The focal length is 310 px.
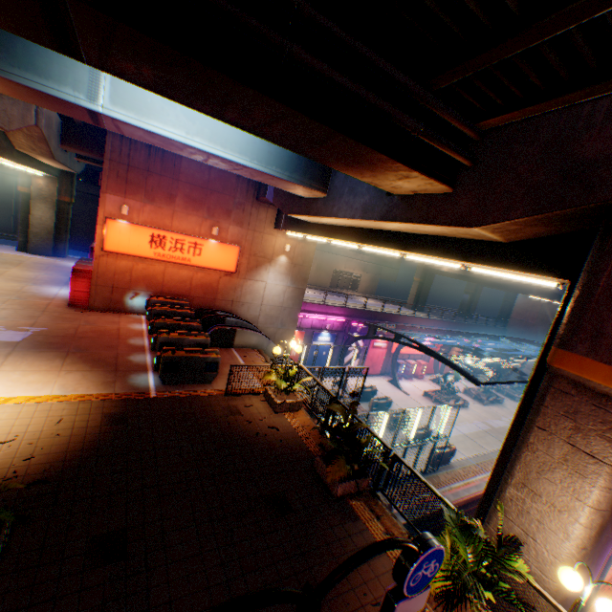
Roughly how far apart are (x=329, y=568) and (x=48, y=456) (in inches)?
247

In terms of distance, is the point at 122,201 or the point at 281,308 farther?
the point at 281,308

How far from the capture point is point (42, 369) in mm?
9609

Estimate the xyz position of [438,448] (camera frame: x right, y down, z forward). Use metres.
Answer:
(8.66, 9.29, 20.02)

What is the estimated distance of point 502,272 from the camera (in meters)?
7.93

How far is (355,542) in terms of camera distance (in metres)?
6.34

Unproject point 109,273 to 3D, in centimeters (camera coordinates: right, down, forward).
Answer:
(-995, -162, 1550)

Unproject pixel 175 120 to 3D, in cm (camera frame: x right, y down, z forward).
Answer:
(-370, -527, 867)

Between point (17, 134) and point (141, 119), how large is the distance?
941 centimetres

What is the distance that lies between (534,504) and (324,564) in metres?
4.05

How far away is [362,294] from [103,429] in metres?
50.7

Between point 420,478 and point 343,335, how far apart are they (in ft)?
75.6

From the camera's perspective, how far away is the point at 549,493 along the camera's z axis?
550 cm

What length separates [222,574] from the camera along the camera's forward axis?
517 centimetres

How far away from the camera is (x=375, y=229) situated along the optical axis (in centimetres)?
1123

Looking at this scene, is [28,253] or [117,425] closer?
[117,425]

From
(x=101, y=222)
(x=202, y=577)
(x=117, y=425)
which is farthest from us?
(x=101, y=222)

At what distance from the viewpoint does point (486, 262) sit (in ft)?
25.2

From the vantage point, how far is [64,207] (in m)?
24.5

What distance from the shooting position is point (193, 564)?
5.21 meters

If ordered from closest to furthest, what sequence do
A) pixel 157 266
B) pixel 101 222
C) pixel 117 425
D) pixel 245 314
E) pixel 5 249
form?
pixel 117 425 < pixel 101 222 < pixel 157 266 < pixel 245 314 < pixel 5 249

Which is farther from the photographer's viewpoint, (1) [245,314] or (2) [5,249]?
(2) [5,249]

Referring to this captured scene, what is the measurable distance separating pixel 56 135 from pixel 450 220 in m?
18.5
